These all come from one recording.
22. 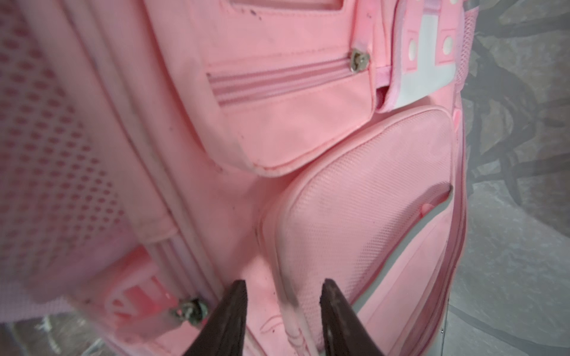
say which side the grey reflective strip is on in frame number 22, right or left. right
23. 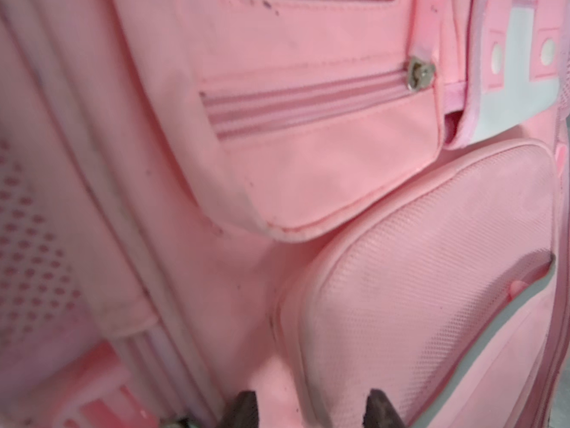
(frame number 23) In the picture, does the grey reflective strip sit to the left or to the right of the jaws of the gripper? right
